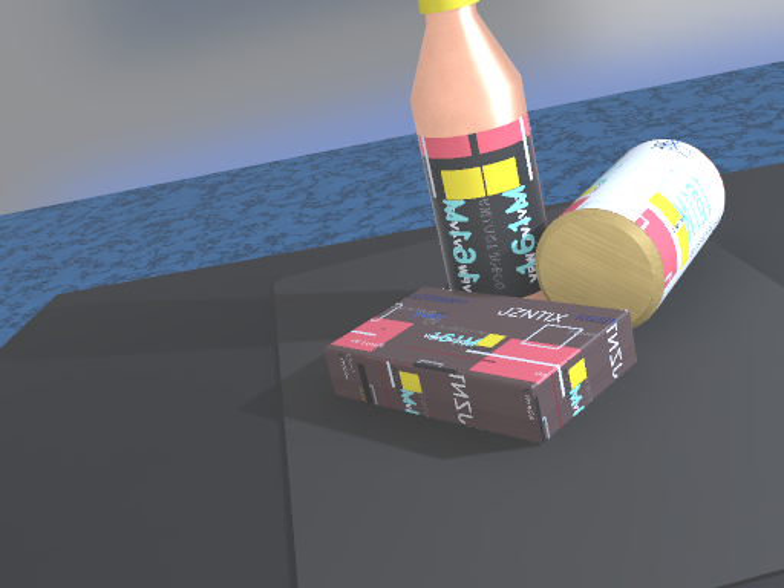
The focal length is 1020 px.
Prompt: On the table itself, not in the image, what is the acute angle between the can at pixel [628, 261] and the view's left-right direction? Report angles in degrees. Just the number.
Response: 59

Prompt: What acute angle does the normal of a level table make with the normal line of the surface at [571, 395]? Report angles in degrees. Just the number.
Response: 90

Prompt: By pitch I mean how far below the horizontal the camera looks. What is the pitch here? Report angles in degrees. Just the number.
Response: 20

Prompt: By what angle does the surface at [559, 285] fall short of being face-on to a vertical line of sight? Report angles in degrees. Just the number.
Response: 90

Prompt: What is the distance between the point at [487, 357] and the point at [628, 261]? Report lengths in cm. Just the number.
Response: 8.9

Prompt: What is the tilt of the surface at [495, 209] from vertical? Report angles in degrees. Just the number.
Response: 0

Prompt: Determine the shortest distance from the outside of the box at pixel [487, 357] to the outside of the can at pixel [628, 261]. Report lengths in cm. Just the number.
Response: 1.4

